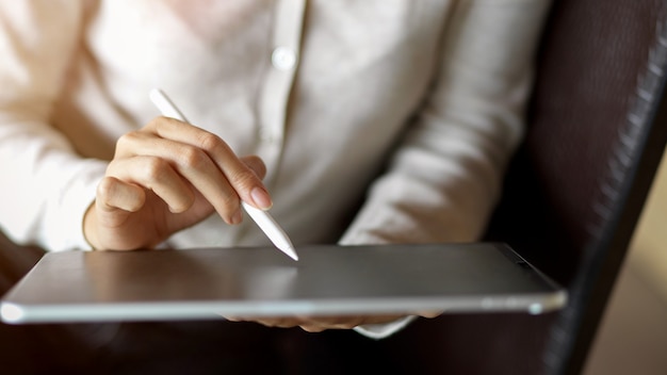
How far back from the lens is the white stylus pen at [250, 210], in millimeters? 600 mm
